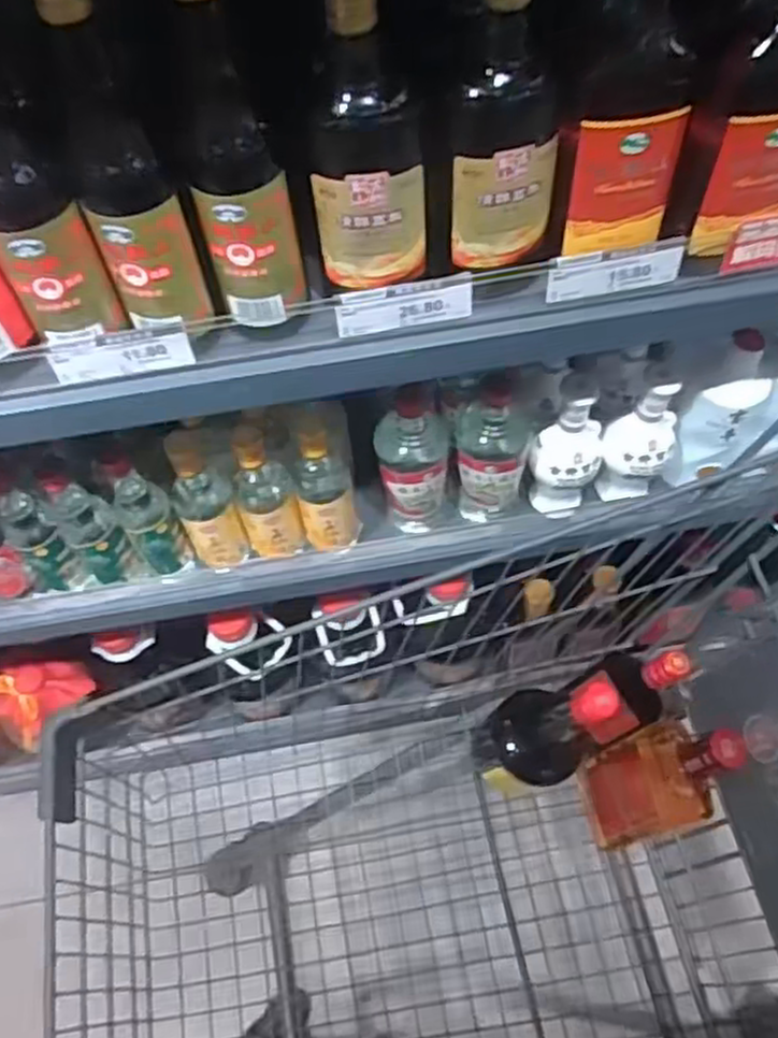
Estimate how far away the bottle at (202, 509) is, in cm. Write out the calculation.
Endpoints: (182, 430), (225, 570)
True size: about 15.0 cm
Apparent size = sqrt((225 - 182)^2 + (570 - 430)^2) = 146 px
Focal length: about 820 px
Depth = focal length * true size / apparent size = 820 * 15.0 / 146 = 84.2 cm
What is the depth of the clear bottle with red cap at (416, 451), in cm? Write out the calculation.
Endpoints: (400, 389), (430, 530)
True size: about 14.8 cm
Apparent size = sqrt((430 - 400)^2 + (530 - 389)^2) = 144 px
Depth = focal length * true size / apparent size = 820 * 14.8 / 144 = 84.3 cm
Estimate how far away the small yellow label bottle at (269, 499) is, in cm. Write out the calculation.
Endpoints: (248, 425), (280, 558)
True size: about 13.9 cm
Apparent size = sqrt((280 - 248)^2 + (558 - 425)^2) = 137 px
Depth = focal length * true size / apparent size = 820 * 13.9 / 137 = 83.2 cm
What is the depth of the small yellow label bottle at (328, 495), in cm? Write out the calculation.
Endpoints: (311, 423), (336, 551)
True size: about 13.5 cm
Apparent size = sqrt((336 - 311)^2 + (551 - 423)^2) = 130 px
Depth = focal length * true size / apparent size = 820 * 13.5 / 130 = 85.2 cm
